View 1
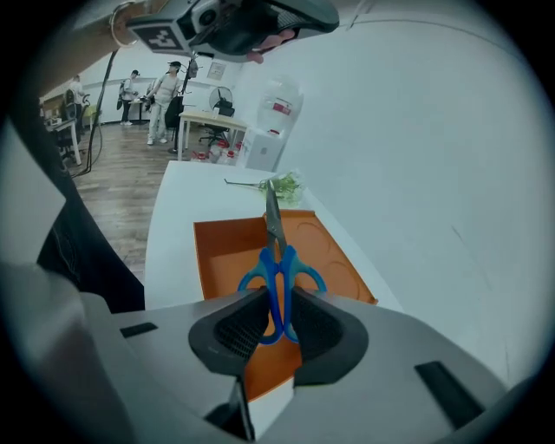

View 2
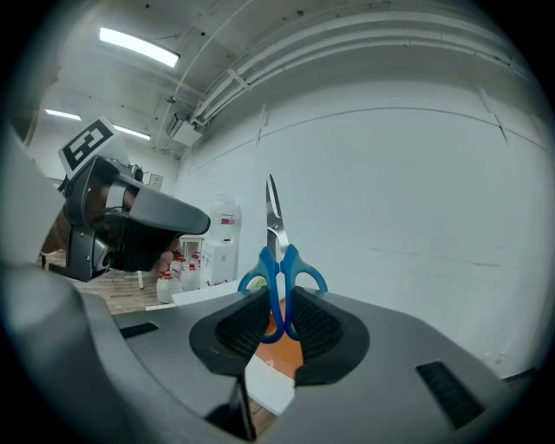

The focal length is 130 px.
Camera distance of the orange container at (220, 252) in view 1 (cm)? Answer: ~24 cm
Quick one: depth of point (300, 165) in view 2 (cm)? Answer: ~108 cm
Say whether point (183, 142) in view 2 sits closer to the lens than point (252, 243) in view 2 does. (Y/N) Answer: N
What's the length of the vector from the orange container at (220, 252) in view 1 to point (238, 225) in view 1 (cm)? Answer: ~6 cm
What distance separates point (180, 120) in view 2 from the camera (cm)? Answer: ~197 cm
